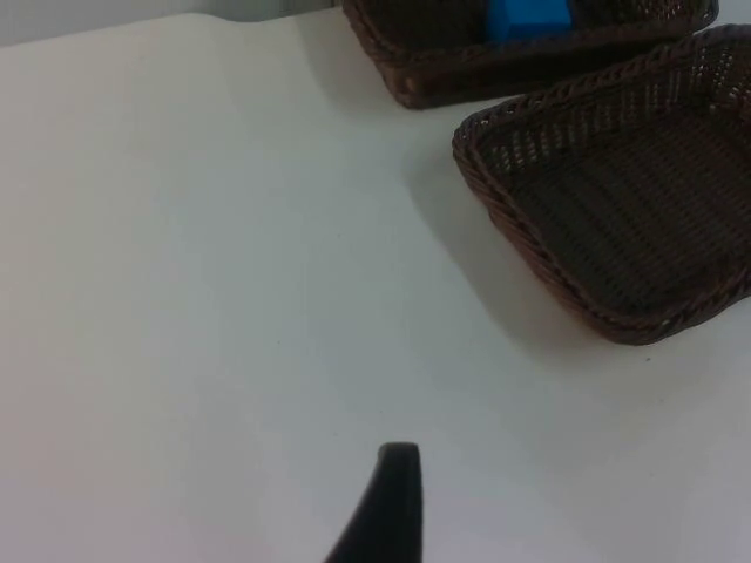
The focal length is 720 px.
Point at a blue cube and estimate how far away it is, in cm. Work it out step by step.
Position in the image: (529, 18)
Opposite edges: (487, 22), (570, 22)
Apparent size = 570 - 487 = 83 px
Physical size ≈ 6.5 cm
Distance from the camera = focal length * physical size / apparent size = 720 * 6.5 / 83 = 56.4 cm
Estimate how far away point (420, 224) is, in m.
0.515
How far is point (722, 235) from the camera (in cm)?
51.4
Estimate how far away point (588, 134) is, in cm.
53.6
